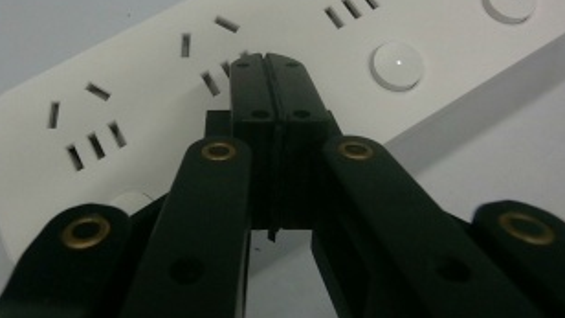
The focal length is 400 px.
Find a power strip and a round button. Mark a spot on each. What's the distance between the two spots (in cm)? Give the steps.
Power strip: pixel (408, 8), depth ≈ 12.0 cm
Round button: pixel (397, 61), depth ≈ 11.3 cm
Offset in the image plane ≈ 1.8 cm
Depth offset = 12.0 - 11.3 = 0.7 cm
Distance = √(offset in the image plane² + depth offset²) = √(1.8² + 0.7²) = 1.9 cm
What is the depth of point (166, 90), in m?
0.113
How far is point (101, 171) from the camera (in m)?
0.106
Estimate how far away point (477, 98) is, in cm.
14.4
